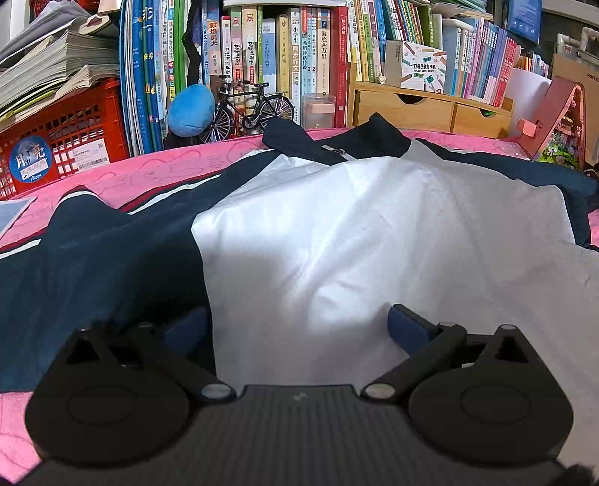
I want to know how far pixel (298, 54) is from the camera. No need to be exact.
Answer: Roughly 38 cm.
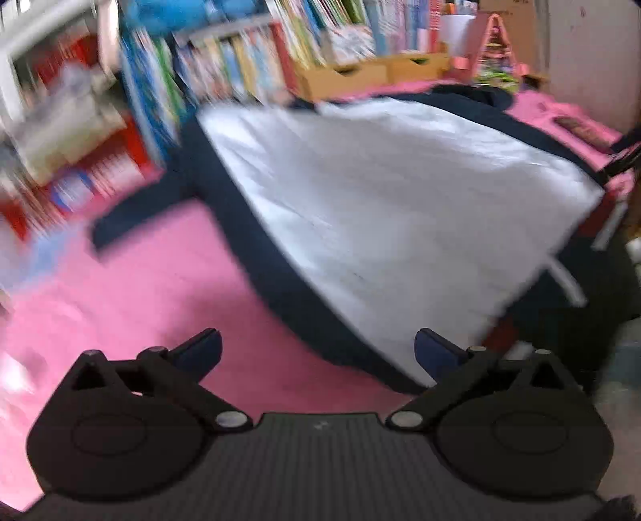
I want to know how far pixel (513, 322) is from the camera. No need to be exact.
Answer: Roughly 16 cm.
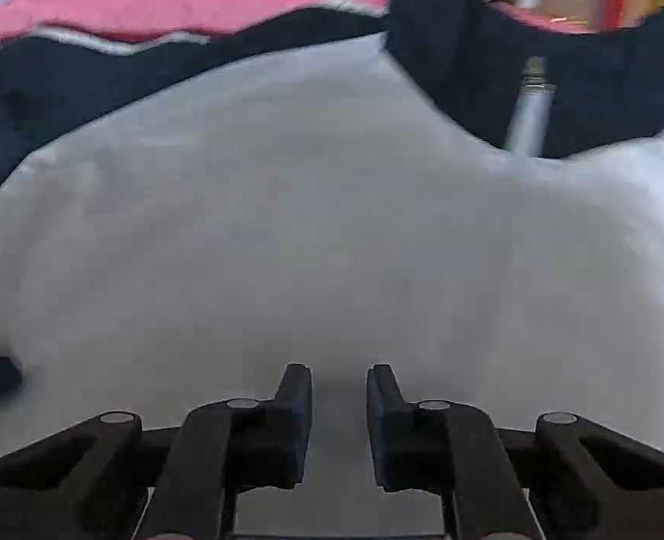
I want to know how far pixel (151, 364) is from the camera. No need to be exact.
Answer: Roughly 17 cm.
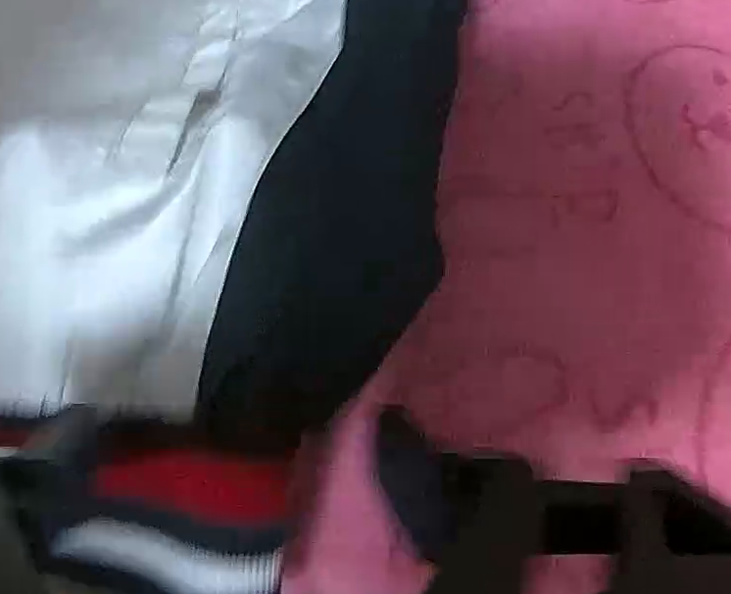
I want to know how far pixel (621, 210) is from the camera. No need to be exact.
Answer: Roughly 21 cm.
